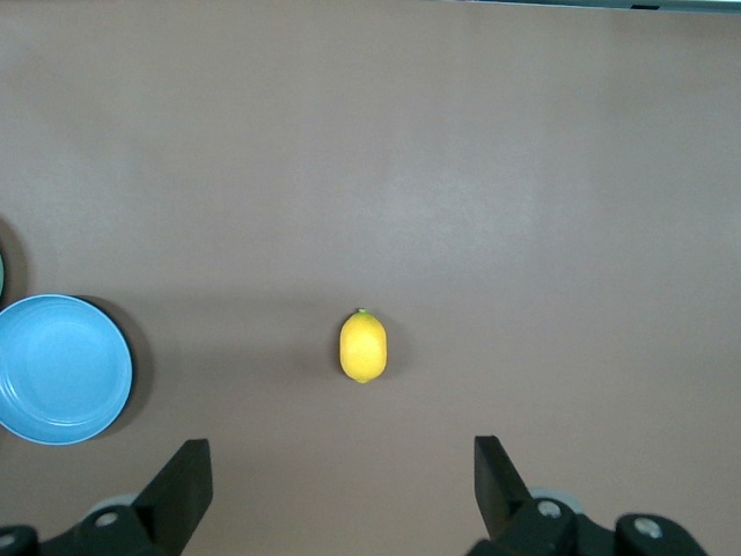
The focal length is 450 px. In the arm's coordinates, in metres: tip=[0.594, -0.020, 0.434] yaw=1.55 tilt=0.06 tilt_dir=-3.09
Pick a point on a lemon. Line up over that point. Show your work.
Lemon: pixel (364, 333)
Going straight down, the gripper lands at: (363, 307)
Offset right in the image ≈ 0.002 m
Offset up in the image ≈ -0.026 m
Image right, in the arm's axes = (cos(yaw), sin(yaw)) = (cos(1.55), sin(1.55)) = (0.021, 1.000)
Image up, in the arm's axes = (-sin(yaw), cos(yaw)) = (-1.000, 0.021)
Move = offset right · image right + offset up · image up = 0.002 · (0.021, 1.000) + (-0.026) · (-1.000, 0.021) = (0.026, 0.001) m
Target = tip + move = (0.594, -0.020) + (0.026, 0.001) = (0.620, -0.019) m
Distance to move = √(0.026² + 0.001²) = 0.026 m
Lined up to begin with (within 0.02 m)? 0.026 ≥ 0.02, so no
